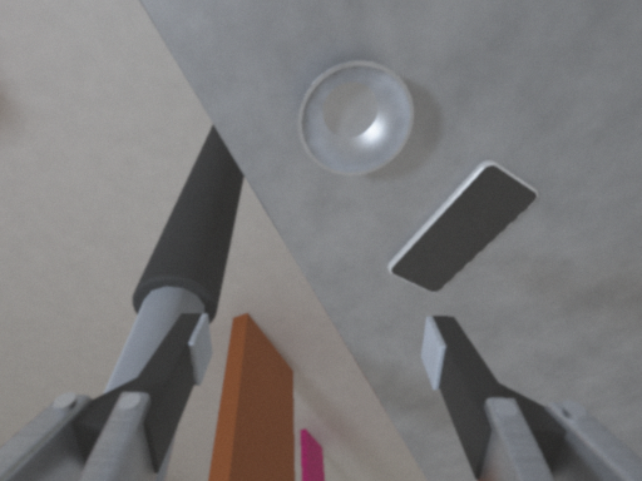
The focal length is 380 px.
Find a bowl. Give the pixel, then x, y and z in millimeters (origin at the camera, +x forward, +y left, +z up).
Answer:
(355, 118), at (314, -28, 103)

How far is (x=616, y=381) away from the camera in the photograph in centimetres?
59.3

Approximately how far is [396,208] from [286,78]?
0.534 ft

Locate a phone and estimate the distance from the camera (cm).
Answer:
(463, 227), 38.6 cm

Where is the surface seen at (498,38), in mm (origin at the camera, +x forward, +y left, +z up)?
(290, -136, 156)

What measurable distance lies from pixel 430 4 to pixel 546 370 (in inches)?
20.58

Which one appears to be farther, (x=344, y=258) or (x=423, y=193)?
(x=344, y=258)

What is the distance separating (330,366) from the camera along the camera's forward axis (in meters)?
2.08

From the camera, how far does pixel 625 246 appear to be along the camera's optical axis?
1.407ft

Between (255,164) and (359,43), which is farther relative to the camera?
(255,164)

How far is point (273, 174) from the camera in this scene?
0.34 meters

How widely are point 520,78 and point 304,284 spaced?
4.773ft

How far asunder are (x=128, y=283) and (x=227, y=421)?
72.8 centimetres

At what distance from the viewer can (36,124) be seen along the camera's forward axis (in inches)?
46.99

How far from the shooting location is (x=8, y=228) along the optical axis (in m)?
1.41

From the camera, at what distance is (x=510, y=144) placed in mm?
344

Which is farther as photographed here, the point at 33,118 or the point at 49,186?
the point at 49,186

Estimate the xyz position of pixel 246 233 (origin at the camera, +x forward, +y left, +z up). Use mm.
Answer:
(1514, 304, 29)

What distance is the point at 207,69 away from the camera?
285mm
